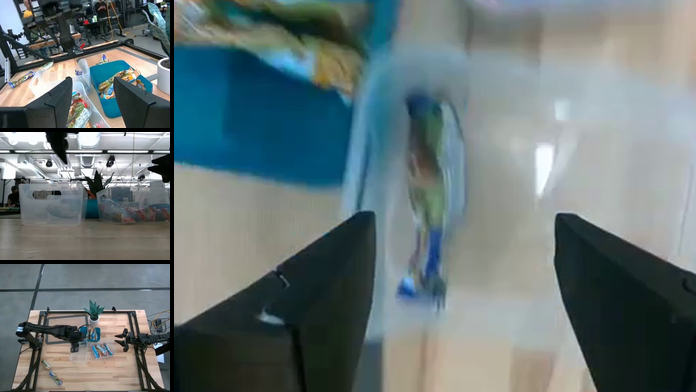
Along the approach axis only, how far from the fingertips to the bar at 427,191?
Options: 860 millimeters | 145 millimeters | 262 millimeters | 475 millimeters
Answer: 145 millimeters
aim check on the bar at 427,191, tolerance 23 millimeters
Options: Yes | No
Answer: No
